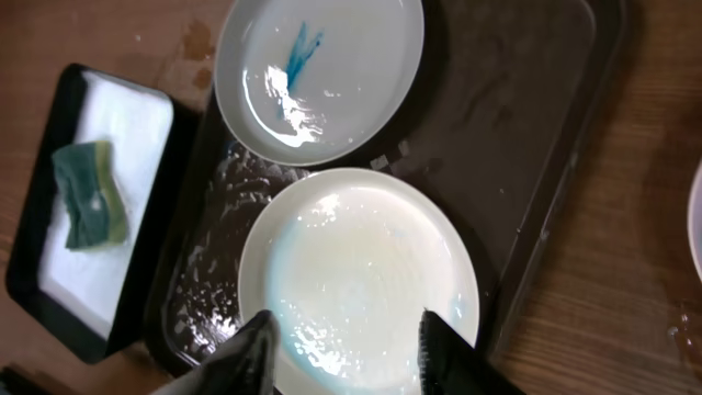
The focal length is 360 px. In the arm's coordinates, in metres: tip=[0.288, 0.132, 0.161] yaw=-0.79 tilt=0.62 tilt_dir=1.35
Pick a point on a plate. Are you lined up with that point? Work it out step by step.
Plate: pixel (357, 259)
Going straight down, the gripper lands at: (433, 263)
Offset right in the image ≈ -0.059 m
Offset up in the image ≈ 0.000 m
Image right, in the arm's axes = (cos(yaw), sin(yaw)) = (cos(-0.79), sin(-0.79)) = (0.704, -0.710)
Image up, in the arm's axes = (-sin(yaw), cos(yaw)) = (0.710, 0.704)
Move = offset right × image right + offset up × image up = -0.059 × (0.704, -0.710) + 0.000 × (0.710, 0.704) = (-0.042, 0.042) m
New position = tip + move = (0.288, 0.132) + (-0.042, 0.042) = (0.246, 0.174) m
Length of the move = √((-0.042)² + 0.042²) = 0.059 m
Lined up (within 0.02 m)? 0.059 ≥ 0.02, so no
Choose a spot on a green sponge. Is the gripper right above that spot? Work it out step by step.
Green sponge: pixel (89, 192)
Going straight down, the gripper lands at: (433, 263)
Offset right in the image ≈ -0.343 m
Offset up in the image ≈ 0.059 m
Image right, in the arm's axes = (cos(yaw), sin(yaw)) = (cos(-0.79), sin(-0.79)) = (0.704, -0.710)
Image up, in the arm's axes = (-sin(yaw), cos(yaw)) = (0.710, 0.704)
Move = offset right × image right + offset up × image up = -0.343 × (0.704, -0.710) + 0.059 × (0.710, 0.704) = (-0.200, 0.285) m
New position = tip + move = (0.288, 0.132) + (-0.200, 0.285) = (0.088, 0.417) m
Length of the move = √((-0.200)² + 0.285²) = 0.348 m
Lined up (within 0.02 m)? 0.348 ≥ 0.02, so no
